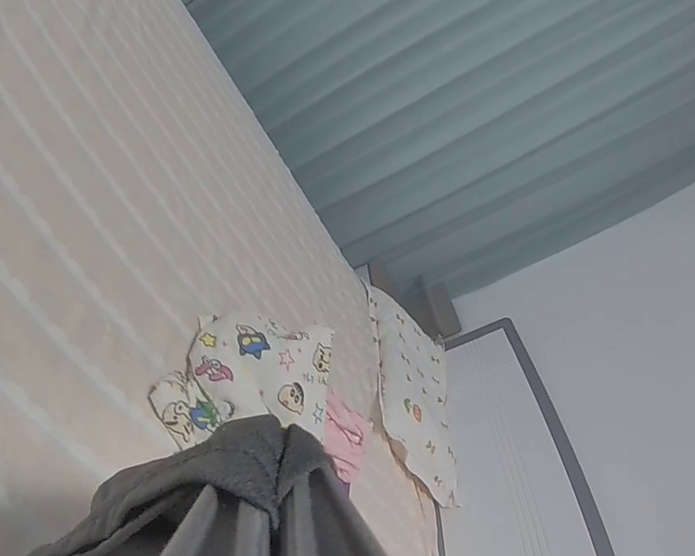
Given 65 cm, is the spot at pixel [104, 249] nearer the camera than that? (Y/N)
Y
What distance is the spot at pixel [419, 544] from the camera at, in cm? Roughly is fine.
It's roughly 104 cm from the lens.
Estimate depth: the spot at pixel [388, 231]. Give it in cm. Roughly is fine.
190 cm, roughly.
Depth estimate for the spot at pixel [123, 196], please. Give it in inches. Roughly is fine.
It's 20 in away.
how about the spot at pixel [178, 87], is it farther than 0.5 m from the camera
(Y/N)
Y
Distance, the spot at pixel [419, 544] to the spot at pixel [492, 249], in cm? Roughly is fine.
It's about 131 cm.
